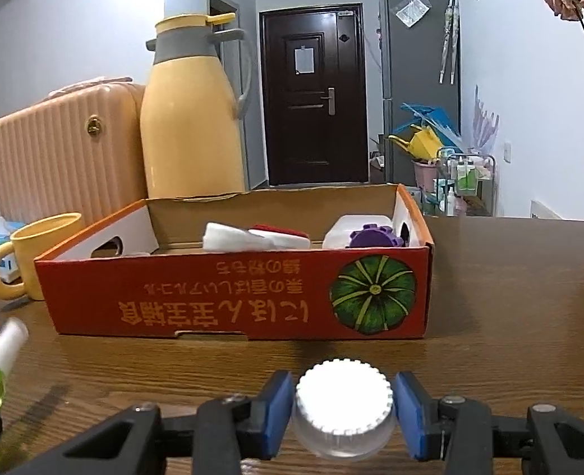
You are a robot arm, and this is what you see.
The surface at [463, 178] farther than the open red cardboard box located at [231, 310] by (millimeters)? -> 1501
What depth does the camera see the ribbed white cap located at [343, 397] at (millimeters)? -> 128
quick q: the surface at [424, 280] under 500 millimetres from the cam? (yes/no) -> yes
When you look at this picture and think about how far things are from the camera, which would you say is nearer, the surface at [495, 49] or the surface at [46, 32]? -> surface at [495, 49]
Has the surface at [192, 236] got more than 1200 millimetres of space between it and the camera? (yes/no) -> no
Depth of the surface at [514, 205] from the viewer (millimeters)? -> 1577
